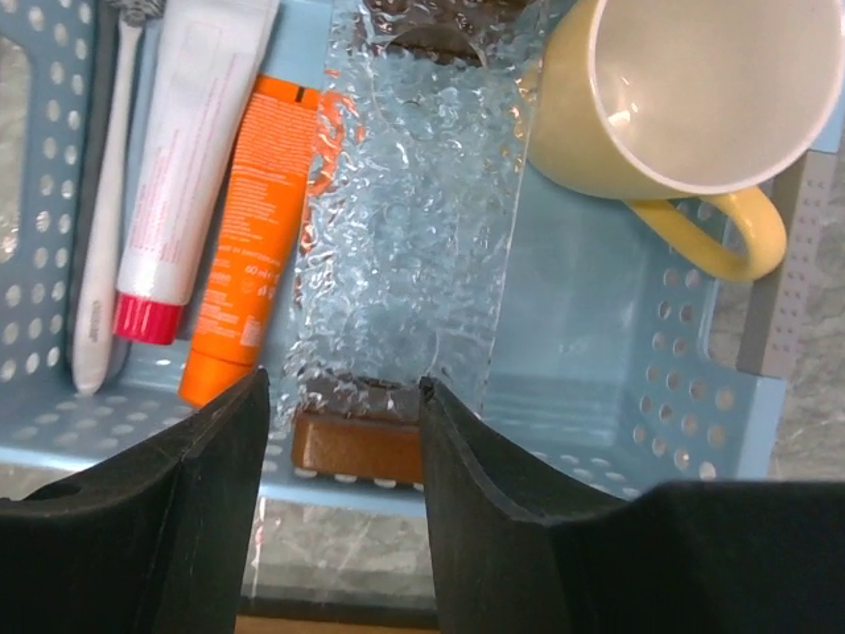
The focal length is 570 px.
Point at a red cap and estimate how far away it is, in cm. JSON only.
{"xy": [148, 320], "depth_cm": 24.6}
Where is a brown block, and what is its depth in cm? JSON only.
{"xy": [359, 449], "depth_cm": 20.1}
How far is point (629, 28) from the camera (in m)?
0.250
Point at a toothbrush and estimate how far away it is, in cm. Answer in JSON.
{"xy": [103, 223], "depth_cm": 24.8}
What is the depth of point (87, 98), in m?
0.248
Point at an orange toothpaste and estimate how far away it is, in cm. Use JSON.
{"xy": [243, 238], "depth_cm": 24.5}
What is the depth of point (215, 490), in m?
0.096
